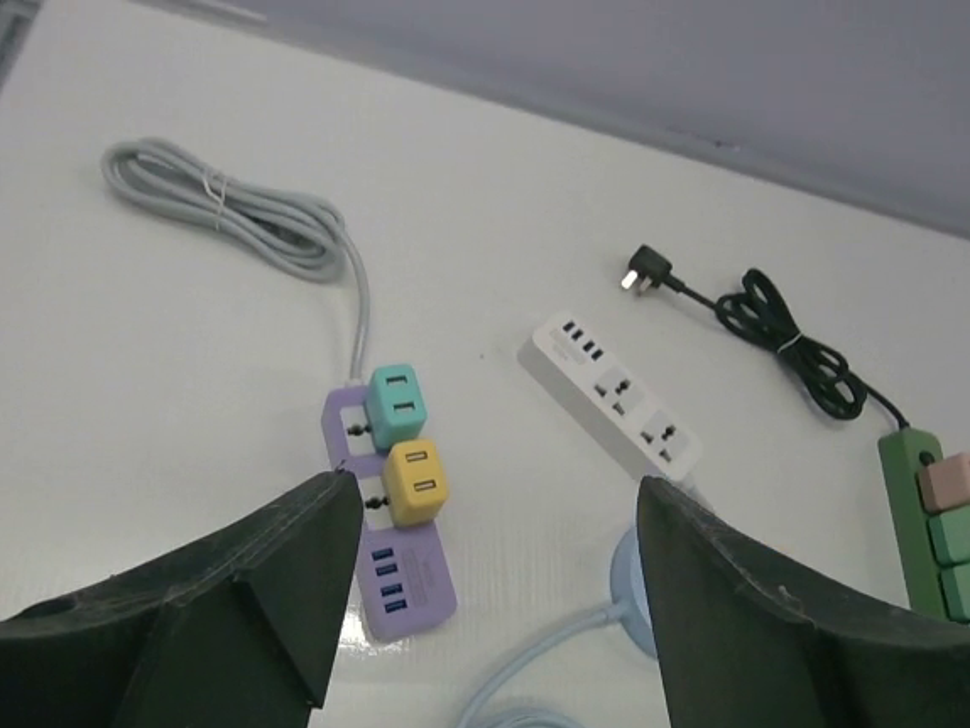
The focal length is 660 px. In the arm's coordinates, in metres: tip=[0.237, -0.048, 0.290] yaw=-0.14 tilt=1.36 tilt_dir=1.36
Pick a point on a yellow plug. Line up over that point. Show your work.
Yellow plug: pixel (414, 482)
Going straight down, the gripper lands at: (349, 638)
Offset right in the image: about 0.018 m
Offset up in the image: about 0.077 m
Image right, in the arm's axes = (cos(yaw), sin(yaw)) = (cos(-0.14), sin(-0.14)) = (0.990, -0.140)
Image up, in the arm's axes = (-sin(yaw), cos(yaw)) = (0.140, 0.990)
Move = offset right * image right + offset up * image up = 0.018 * (0.990, -0.140) + 0.077 * (0.140, 0.990) = (0.029, 0.074) m
Goal = tip + move = (0.237, -0.048) + (0.029, 0.074) = (0.266, 0.026) m
Distance to move = sqrt(0.029^2 + 0.074^2) = 0.079 m
Lined up before the move (within 0.02 m)? 0.079 >= 0.02, so no
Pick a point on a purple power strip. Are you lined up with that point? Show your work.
Purple power strip: pixel (403, 575)
Going straight down, the gripper lands at: (349, 638)
Offset right in the image: about 0.023 m
Offset up in the image: about 0.035 m
Image right, in the arm's axes = (cos(yaw), sin(yaw)) = (cos(-0.14), sin(-0.14)) = (0.990, -0.140)
Image up, in the arm's axes = (-sin(yaw), cos(yaw)) = (0.140, 0.990)
Move = offset right * image right + offset up * image up = 0.023 * (0.990, -0.140) + 0.035 * (0.140, 0.990) = (0.028, 0.031) m
Goal = tip + move = (0.237, -0.048) + (0.028, 0.031) = (0.265, -0.017) m
Distance to move = sqrt(0.028^2 + 0.031^2) = 0.042 m
Lined up (within 0.02 m)? 0.042 >= 0.02, so no
